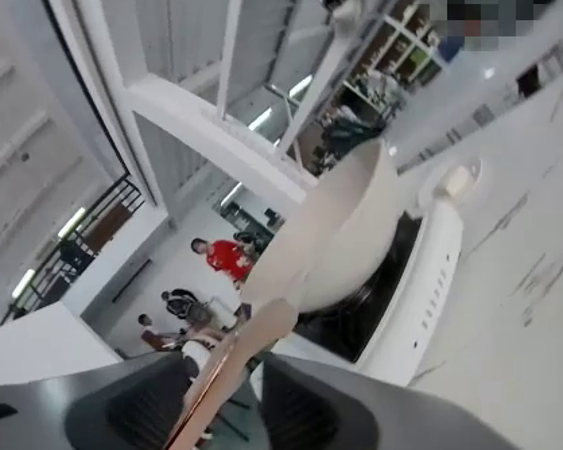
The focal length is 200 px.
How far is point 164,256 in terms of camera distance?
3.801 metres

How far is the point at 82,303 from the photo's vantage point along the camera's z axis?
6.927ft

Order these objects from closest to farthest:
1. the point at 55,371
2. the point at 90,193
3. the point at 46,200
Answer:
the point at 55,371 → the point at 46,200 → the point at 90,193

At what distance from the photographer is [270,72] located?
4.283ft

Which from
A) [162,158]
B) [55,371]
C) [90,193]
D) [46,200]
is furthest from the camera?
[90,193]

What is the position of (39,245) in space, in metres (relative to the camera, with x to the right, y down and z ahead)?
(-6.503, 0.326, 3.081)

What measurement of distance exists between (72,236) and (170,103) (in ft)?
11.246

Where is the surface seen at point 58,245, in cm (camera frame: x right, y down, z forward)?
(-389.9, 23.9, 223.7)

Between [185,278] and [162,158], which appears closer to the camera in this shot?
[162,158]

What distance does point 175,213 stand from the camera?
11.592ft

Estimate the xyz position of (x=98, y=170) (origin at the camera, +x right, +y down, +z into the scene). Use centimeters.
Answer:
(-446.4, -158.9, 380.7)

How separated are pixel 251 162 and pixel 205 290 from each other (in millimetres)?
3575

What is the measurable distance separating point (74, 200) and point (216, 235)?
4.439 meters

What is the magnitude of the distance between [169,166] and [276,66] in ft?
6.527

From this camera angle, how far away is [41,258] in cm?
299.2

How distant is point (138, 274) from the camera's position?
11.165 feet

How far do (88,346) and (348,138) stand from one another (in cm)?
259.9

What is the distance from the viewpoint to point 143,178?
7.632 feet

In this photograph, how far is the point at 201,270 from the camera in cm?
405.4

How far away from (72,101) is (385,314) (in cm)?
457.8

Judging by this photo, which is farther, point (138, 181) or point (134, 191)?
point (134, 191)

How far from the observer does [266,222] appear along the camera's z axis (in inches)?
253.73

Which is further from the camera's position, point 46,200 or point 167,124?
point 46,200
